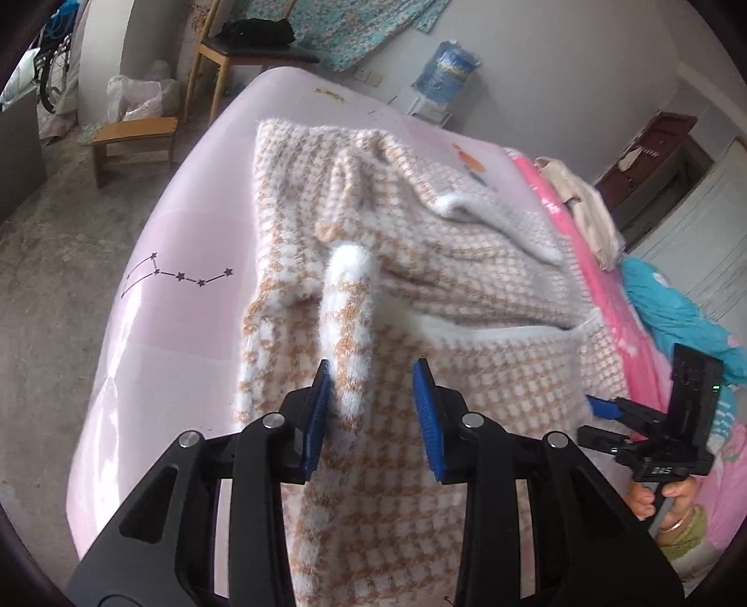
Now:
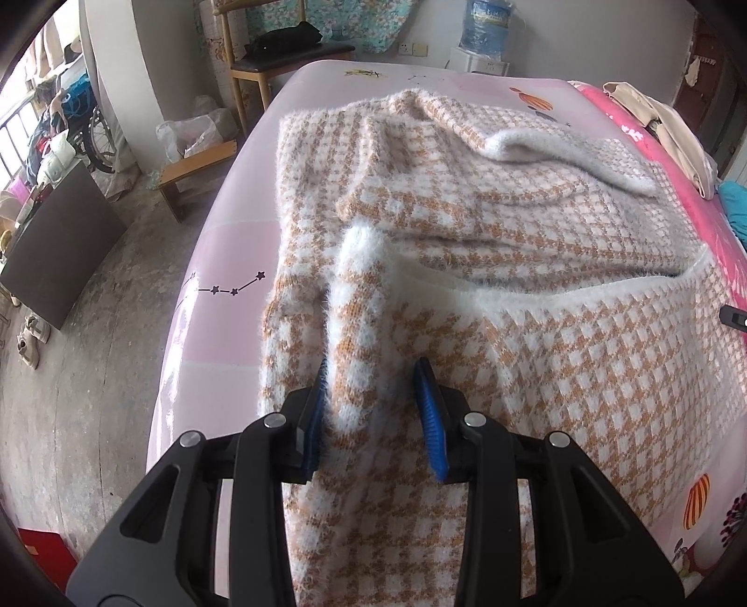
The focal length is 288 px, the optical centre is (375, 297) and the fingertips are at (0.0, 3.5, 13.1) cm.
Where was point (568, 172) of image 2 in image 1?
[494, 236]
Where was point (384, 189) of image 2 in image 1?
[362, 223]
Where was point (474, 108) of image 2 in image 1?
[428, 163]
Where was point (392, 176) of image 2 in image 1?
[363, 211]
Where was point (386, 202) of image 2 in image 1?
[362, 235]
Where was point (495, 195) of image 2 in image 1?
[438, 246]
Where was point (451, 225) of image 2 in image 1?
[406, 265]
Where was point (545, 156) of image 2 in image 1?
[478, 220]
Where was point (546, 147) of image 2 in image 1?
[482, 214]
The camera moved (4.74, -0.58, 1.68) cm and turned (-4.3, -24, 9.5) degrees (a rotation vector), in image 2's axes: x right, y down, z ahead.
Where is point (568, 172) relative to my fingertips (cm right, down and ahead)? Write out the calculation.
Same point in image 1: (494, 236)
Lens distortion: too large to triangulate
Depth by eye ≈ 16.2 cm
Right of the camera ≈ 14.2 cm
Down from the camera ≈ -9.3 cm
From the fingertips = (right, down, depth) - fingertips = (14.2, -9.3, 16.2) - (0.0, 3.5, 13.1) = (14.2, -12.8, 3.1) cm
Between the fingers? no
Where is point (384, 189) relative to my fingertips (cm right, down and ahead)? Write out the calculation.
Same point in image 1: (362, 223)
Lens distortion: small
Corrected for the turn = (362, 223) rotated by (4.3, 24, -9.5) degrees = (473, 187)
Shift in x = 473 - 384 = 89 px
Pixels from centre = 473 - 375 = 98 px
Depth = (focal length · move right - pixels from centre · move ahead) / shift = (288 · 4.74 - 98 · 1.68) / 89 = (1365.12 - 164.64) / 89 = 1200.48 / 89 = 13.5 cm
Right of the camera ≈ 0.5 cm
Down from the camera ≈ -5.4 cm
From the fingertips = (right, down, depth) - fingertips = (0.5, -5.4, 13.5) - (0.0, 3.5, 13.1) = (0.5, -8.9, 0.4) cm
Between the fingers? no
